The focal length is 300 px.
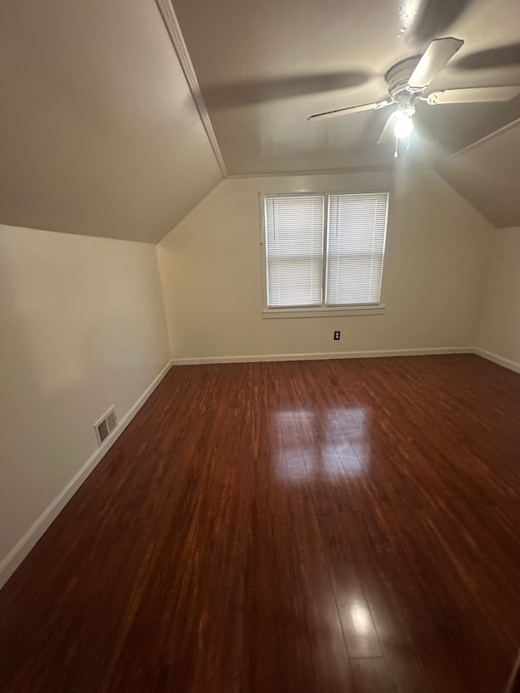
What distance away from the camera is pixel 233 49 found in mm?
1376

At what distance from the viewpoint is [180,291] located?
3789mm

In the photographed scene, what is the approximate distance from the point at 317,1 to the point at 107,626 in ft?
8.58

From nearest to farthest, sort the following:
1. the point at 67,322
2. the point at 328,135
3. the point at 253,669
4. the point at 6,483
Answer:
the point at 253,669
the point at 6,483
the point at 67,322
the point at 328,135

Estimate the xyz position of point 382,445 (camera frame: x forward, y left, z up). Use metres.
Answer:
(2.26, -0.93, -0.75)

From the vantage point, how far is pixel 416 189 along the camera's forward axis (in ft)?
11.5

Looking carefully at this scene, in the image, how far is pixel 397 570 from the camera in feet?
4.47

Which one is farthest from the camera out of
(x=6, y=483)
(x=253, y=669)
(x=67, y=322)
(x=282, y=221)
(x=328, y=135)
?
(x=282, y=221)

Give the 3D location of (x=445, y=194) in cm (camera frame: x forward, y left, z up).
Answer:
(350, -219, 180)

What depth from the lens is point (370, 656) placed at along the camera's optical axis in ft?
3.52

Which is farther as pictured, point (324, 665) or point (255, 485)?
point (255, 485)

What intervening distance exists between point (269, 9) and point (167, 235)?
8.82ft

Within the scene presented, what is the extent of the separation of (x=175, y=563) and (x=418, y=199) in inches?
165

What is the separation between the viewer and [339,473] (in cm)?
198

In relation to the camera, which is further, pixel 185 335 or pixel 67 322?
pixel 185 335

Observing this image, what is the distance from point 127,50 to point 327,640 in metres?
2.40

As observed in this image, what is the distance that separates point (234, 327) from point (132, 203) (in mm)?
1957

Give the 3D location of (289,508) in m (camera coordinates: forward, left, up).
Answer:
(1.72, -0.17, -0.94)

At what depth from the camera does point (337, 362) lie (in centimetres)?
393

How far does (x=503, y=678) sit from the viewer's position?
3.29 feet

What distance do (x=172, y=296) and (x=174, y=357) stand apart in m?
0.84

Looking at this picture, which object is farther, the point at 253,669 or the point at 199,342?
the point at 199,342

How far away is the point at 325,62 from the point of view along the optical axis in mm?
1518
